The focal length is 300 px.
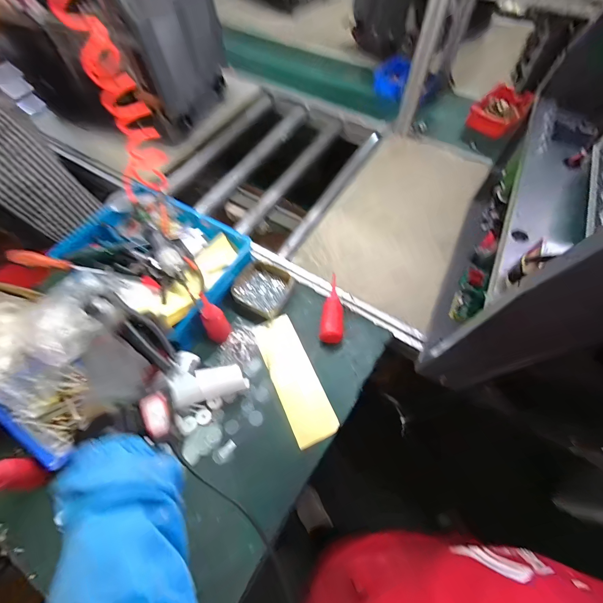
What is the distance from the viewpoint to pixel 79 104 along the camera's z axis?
3.598ft

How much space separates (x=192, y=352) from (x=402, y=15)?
1372 mm

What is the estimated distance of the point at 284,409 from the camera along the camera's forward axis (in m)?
0.582

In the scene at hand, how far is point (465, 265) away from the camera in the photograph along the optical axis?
0.713 m

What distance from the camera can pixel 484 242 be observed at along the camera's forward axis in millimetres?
704

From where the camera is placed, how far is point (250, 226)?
0.858 m

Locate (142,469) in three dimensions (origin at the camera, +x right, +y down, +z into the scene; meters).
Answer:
(-0.157, 0.165, 0.295)

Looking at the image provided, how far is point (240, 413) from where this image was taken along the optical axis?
1.909 feet

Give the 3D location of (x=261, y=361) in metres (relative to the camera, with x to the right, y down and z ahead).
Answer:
(-0.084, 0.126, 0.626)

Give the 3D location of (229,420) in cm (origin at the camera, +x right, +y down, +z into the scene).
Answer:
(-13.9, 22.7, 57.5)

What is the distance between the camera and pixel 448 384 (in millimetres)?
567

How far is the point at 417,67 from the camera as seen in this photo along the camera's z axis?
0.807 m

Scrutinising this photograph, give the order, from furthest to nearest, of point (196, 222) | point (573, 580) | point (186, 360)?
point (196, 222) → point (186, 360) → point (573, 580)

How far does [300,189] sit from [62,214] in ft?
2.858

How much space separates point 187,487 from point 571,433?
665 millimetres

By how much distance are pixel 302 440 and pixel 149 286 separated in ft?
1.474

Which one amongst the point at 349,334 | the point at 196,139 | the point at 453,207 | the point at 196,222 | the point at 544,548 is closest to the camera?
the point at 349,334

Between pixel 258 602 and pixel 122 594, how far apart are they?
349 mm

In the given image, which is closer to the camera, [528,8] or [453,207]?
[453,207]

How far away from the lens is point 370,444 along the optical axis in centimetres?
139.3

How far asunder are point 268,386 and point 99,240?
1.746 ft

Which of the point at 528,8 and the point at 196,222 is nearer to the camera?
the point at 196,222

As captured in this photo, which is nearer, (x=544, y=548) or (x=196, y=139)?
(x=196, y=139)
